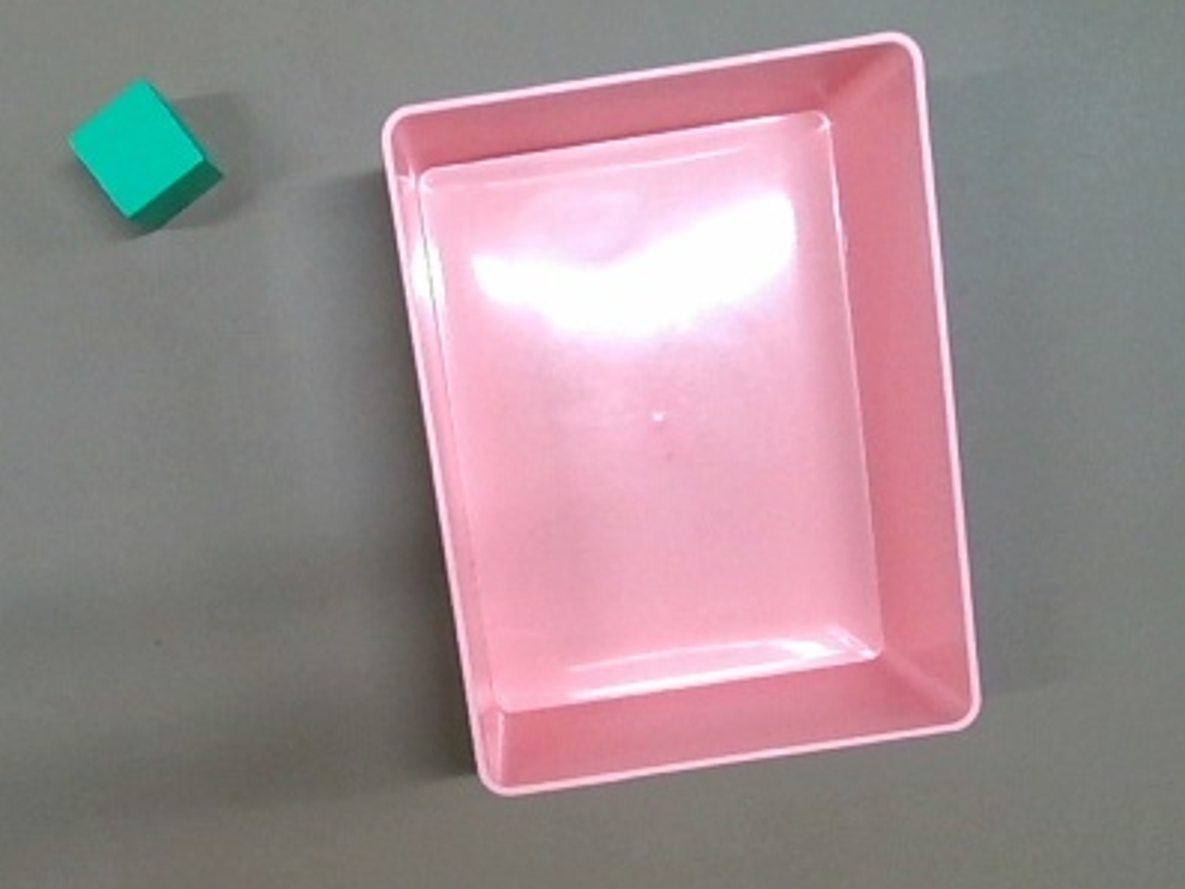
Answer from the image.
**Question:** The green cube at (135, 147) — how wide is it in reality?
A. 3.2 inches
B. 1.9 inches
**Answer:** B

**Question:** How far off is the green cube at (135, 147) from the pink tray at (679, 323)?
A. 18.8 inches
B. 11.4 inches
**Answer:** B

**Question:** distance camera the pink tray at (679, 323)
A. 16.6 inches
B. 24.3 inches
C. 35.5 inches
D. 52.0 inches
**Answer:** B

